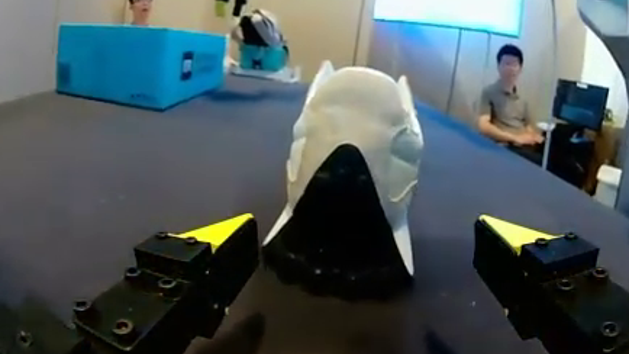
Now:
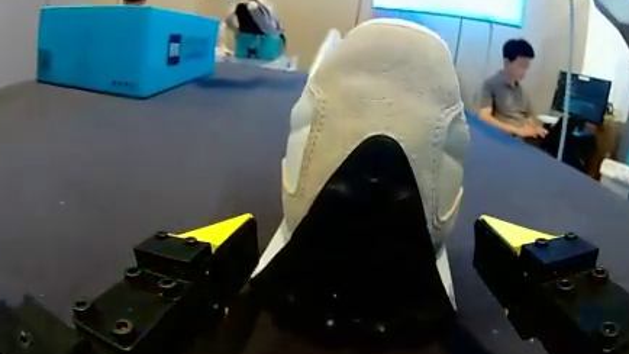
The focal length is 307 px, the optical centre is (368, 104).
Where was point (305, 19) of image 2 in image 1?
[307, 31]
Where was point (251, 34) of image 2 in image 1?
[255, 45]
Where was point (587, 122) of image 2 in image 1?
[586, 129]
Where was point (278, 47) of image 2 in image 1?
[282, 58]
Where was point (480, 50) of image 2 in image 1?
[479, 59]
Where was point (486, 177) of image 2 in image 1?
[463, 180]
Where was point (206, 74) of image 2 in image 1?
[216, 87]
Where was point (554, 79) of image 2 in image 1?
[553, 86]
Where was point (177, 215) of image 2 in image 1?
[203, 206]
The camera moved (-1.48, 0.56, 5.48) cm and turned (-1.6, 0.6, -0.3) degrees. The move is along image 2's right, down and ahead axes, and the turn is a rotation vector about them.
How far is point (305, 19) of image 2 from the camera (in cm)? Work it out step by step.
Match in image 1: (307, 31)
Lens distortion: small
Without the rotation = (307, 31) rotated by (1.6, -0.6, 0.3) degrees = (304, 21)
Disparity in y = 21 - 19 = 2 px, too small to triangulate
Estimated depth ≈ 234.2 cm
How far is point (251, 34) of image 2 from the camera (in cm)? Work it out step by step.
Match in image 1: (255, 45)
Lens distortion: too large to triangulate
Estimated depth ≈ 186.7 cm
